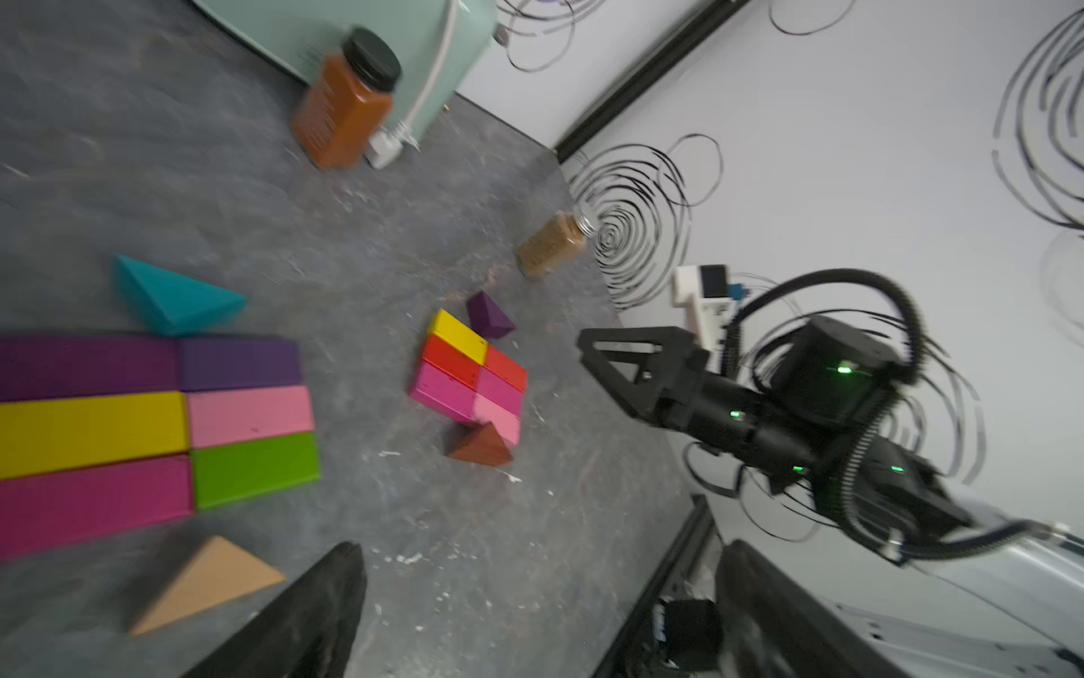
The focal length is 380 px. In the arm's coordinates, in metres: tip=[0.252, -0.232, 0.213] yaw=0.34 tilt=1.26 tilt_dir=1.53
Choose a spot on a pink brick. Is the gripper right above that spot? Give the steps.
Pink brick: pixel (254, 413)
Spot straight below the gripper: (251, 597)
Gap right in the picture ≈ -0.037 m
Gap up in the picture ≈ 0.085 m
Picture right, in the arm's axes = (cos(yaw), sin(yaw)) = (cos(0.34), sin(0.34)) = (0.943, 0.333)
Picture up, in the arm's axes = (-sin(yaw), cos(yaw)) = (-0.333, 0.943)
Move = gap right × picture right + gap up × picture up = -0.037 × (0.943, 0.333) + 0.085 × (-0.333, 0.943) = (-0.063, 0.068) m
Goal = tip + move = (0.252, -0.232) + (-0.063, 0.068) = (0.189, -0.164) m
Length of the move = √((-0.063)² + 0.068²) = 0.093 m
Lined up (within 0.02 m)? 0.093 ≥ 0.02, so no
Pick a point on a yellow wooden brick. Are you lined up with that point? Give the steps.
Yellow wooden brick: pixel (446, 326)
Spot straight below the gripper: (251, 597)
Gap right in the picture ≈ 0.081 m
Gap up in the picture ≈ 0.211 m
Picture right, in the arm's axes = (cos(yaw), sin(yaw)) = (cos(0.34), sin(0.34)) = (0.943, 0.333)
Picture up, in the arm's axes = (-sin(yaw), cos(yaw)) = (-0.333, 0.943)
Move = gap right × picture right + gap up × picture up = 0.081 × (0.943, 0.333) + 0.211 × (-0.333, 0.943) = (0.006, 0.226) m
Goal = tip + move = (0.252, -0.232) + (0.006, 0.226) = (0.258, -0.006) m
Length of the move = √(0.006² + 0.226²) = 0.226 m
Lined up (within 0.02 m)? 0.226 ≥ 0.02, so no
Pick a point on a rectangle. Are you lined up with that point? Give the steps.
Rectangle: pixel (110, 434)
Spot straight below the gripper: (251, 597)
Gap right in the picture ≈ -0.087 m
Gap up in the picture ≈ 0.057 m
Picture right, in the arm's axes = (cos(yaw), sin(yaw)) = (cos(0.34), sin(0.34)) = (0.943, 0.333)
Picture up, in the arm's axes = (-sin(yaw), cos(yaw)) = (-0.333, 0.943)
Move = gap right × picture right + gap up × picture up = -0.087 × (0.943, 0.333) + 0.057 × (-0.333, 0.943) = (-0.101, 0.025) m
Goal = tip + move = (0.252, -0.232) + (-0.101, 0.025) = (0.151, -0.207) m
Length of the move = √((-0.101)² + 0.025²) = 0.104 m
Lined up (within 0.02 m)? 0.104 ≥ 0.02, so no
